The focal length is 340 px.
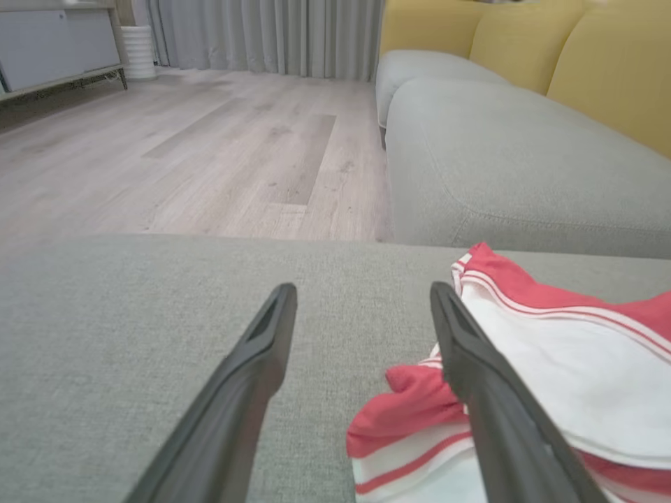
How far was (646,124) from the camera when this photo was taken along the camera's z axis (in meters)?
0.786

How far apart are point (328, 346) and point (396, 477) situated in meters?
0.084

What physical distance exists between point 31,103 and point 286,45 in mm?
1986

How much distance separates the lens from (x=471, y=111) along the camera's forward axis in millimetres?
807

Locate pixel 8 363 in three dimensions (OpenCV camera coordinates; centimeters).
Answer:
(-18.9, 6.5, 20.0)

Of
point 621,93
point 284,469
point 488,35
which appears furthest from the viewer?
point 488,35

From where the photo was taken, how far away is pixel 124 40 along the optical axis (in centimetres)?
236.6

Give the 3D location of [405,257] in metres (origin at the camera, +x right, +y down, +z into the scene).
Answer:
(0.060, 0.005, 0.291)

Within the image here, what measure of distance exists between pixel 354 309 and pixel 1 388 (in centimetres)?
20.2

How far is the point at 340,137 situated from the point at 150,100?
4.283 ft

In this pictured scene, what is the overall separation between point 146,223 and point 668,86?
4.592ft

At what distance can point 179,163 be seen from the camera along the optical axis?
1411 millimetres

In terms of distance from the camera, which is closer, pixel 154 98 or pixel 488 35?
pixel 488 35

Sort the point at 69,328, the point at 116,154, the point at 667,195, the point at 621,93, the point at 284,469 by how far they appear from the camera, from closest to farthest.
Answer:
the point at 284,469
the point at 69,328
the point at 667,195
the point at 621,93
the point at 116,154

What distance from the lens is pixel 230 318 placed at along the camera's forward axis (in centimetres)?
22.7

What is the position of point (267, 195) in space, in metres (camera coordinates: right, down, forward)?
(-0.230, -0.192, 1.206)

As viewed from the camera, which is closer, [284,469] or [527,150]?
[284,469]

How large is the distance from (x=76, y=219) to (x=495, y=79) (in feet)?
5.426

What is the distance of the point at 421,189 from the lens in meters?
0.601

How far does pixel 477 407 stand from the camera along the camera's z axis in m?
0.071

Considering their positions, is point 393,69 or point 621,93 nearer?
point 621,93

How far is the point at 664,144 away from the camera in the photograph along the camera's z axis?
729mm

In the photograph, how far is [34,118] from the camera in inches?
72.62
